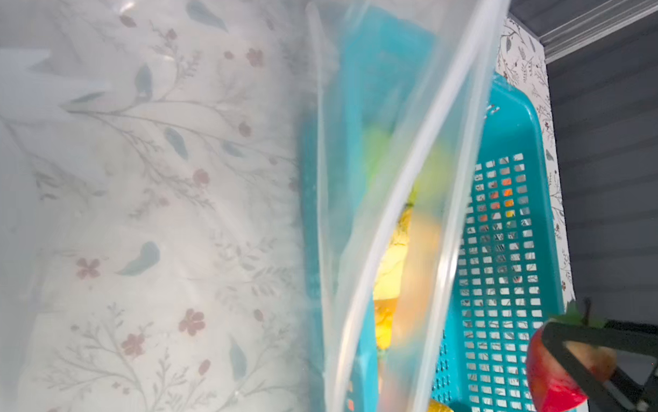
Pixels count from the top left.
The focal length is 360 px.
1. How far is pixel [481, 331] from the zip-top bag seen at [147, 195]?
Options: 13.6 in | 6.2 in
13.6 in
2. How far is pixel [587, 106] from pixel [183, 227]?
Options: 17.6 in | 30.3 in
30.3 in
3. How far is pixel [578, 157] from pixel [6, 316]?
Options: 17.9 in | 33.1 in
33.1 in
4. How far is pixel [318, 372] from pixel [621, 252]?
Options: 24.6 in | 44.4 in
24.6 in
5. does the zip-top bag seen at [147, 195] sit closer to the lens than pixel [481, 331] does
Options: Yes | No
Yes
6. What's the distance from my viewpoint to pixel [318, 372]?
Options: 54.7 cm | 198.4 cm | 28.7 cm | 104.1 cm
28.7 cm
